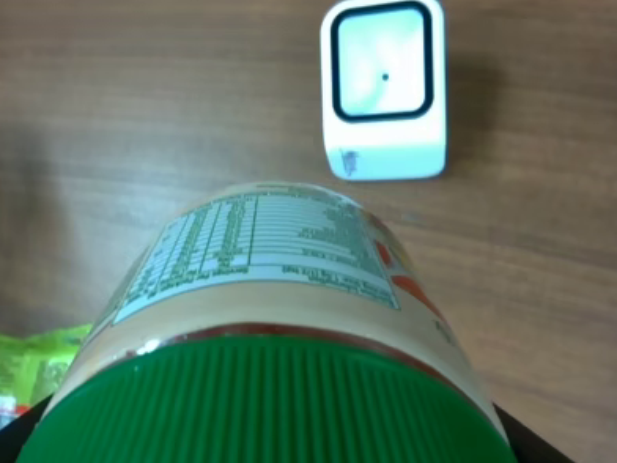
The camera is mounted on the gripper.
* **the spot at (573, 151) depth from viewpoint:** 40.5 centimeters
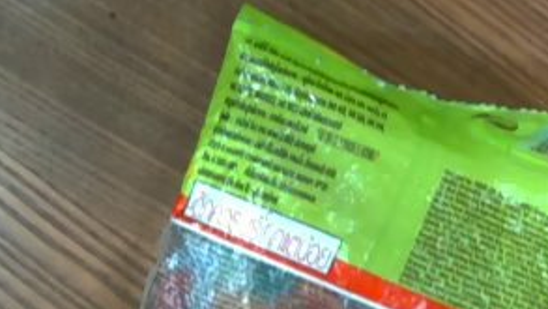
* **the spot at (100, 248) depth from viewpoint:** 21.3 centimeters
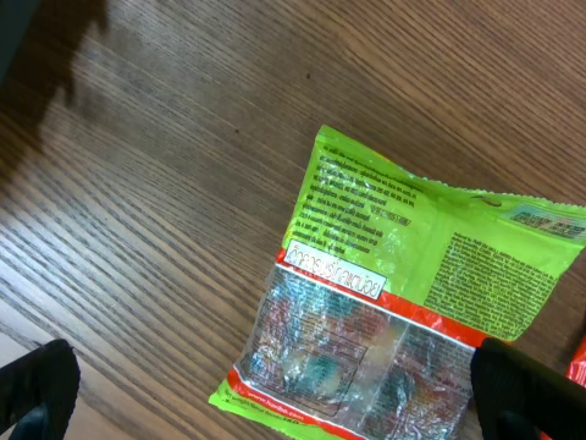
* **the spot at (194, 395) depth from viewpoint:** 23.1 centimeters
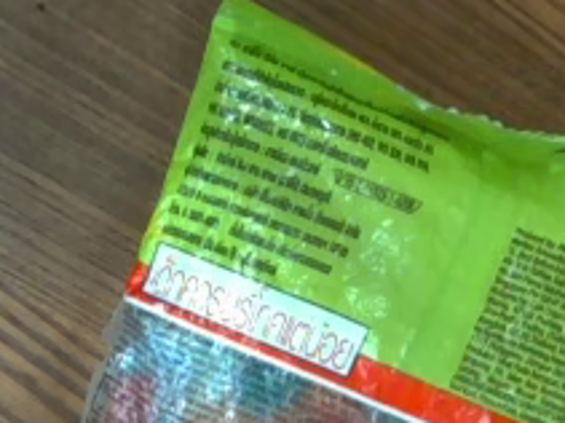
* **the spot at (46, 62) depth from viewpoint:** 20.2 centimeters
